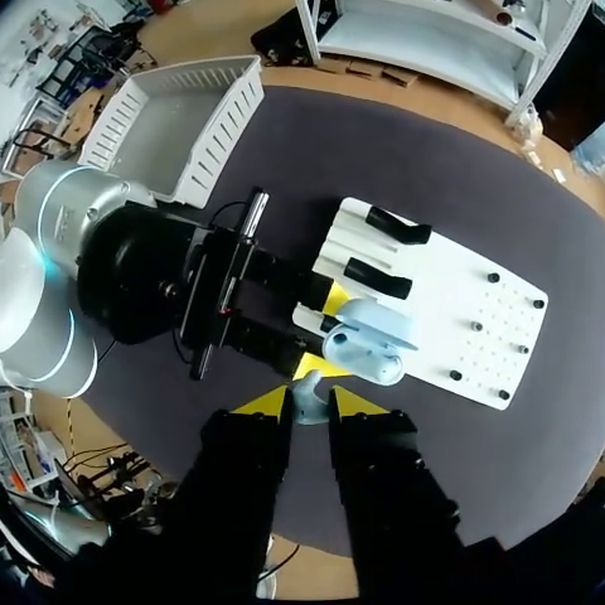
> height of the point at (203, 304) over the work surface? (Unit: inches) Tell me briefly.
Measured up from the work surface, the point at (203, 304) is at 6.2 inches.
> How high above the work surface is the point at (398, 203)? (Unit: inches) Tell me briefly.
Relative to the work surface, the height of the point at (398, 203) is 0.0 inches.
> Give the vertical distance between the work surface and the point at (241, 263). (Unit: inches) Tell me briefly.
The point at (241, 263) is 6.2 inches above the work surface.
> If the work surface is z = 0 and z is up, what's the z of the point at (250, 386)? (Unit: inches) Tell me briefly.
Measured up from the work surface, the point at (250, 386) is at 0.0 inches.
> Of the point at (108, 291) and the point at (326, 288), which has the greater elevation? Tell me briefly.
Of the point at (108, 291) and the point at (326, 288), the point at (108, 291) is higher.
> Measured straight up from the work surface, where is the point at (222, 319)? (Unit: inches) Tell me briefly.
The point at (222, 319) is 6.0 inches above the work surface.
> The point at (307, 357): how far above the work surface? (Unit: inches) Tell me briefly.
Relative to the work surface, the height of the point at (307, 357) is 5.7 inches.
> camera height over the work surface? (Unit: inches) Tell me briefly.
The lens's height over the work surface is 11.8 inches.
